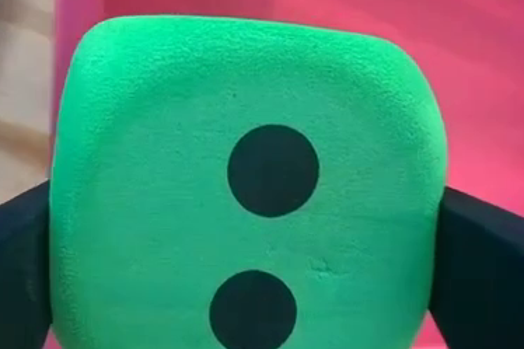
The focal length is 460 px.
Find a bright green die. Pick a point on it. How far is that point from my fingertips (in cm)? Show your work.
Where the fingertips would meet: at (239, 188), depth ≈ 11.0 cm
Bright green die: at (250, 188), depth ≈ 8.2 cm
Forward = object depth − fingertip depth = 8.2 − 11.0 = -2.8 cm
Right of the fingertips ≈ 0.0 cm
Down from the fingertips ≈ -0.5 cm
Distance = √(forward² + right² + down²) = √((-2.8)² + 0.0² + (-0.5)²) = 2.8 cm
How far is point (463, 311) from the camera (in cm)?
8.1
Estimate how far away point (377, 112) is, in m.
0.082
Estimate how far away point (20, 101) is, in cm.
17.2
